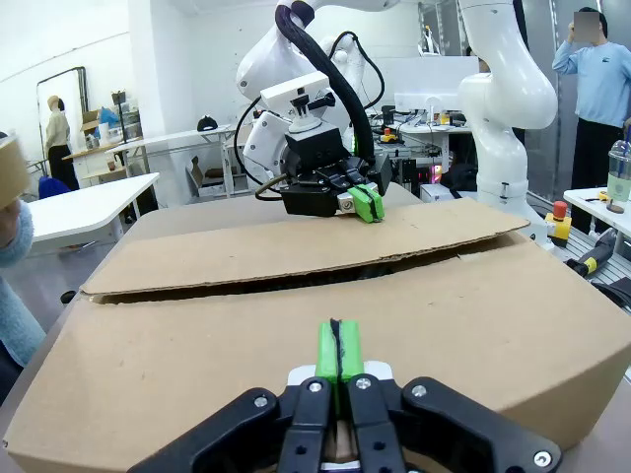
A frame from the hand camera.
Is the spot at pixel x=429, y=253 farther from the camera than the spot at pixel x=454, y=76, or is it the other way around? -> The spot at pixel x=454, y=76, by depth.
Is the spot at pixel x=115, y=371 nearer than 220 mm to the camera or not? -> Yes
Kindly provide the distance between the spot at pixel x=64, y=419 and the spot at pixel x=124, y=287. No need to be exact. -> Around 120 mm, point to point.
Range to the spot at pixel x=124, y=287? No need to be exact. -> The depth is 226 mm.
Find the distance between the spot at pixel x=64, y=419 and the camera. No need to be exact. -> Maybe 119 mm.
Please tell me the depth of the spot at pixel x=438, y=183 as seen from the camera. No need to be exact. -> Around 2249 mm.
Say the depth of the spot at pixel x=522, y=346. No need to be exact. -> It's 147 mm away.
